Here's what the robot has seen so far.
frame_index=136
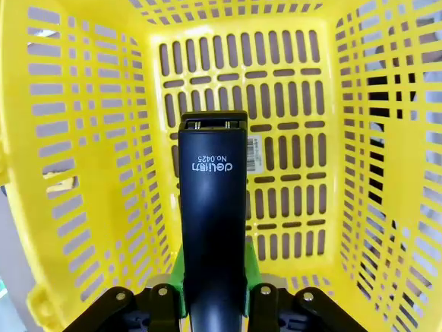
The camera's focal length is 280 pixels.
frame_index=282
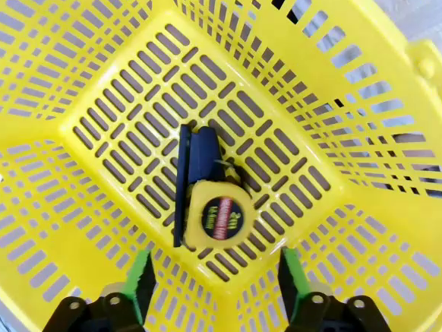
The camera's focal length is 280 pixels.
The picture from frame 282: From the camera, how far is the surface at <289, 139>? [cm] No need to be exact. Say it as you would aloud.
twenty-eight centimetres

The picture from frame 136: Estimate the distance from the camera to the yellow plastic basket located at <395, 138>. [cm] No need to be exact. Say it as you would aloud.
seventeen centimetres

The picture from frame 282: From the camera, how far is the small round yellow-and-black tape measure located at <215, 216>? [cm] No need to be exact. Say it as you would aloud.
twenty-three centimetres

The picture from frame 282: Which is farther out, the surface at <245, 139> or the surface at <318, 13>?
the surface at <245, 139>

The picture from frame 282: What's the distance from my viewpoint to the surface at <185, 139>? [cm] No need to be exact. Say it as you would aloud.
twenty-five centimetres

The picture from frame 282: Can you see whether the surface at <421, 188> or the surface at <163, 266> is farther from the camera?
the surface at <163, 266>

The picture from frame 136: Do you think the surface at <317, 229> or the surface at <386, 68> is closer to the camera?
the surface at <386, 68>

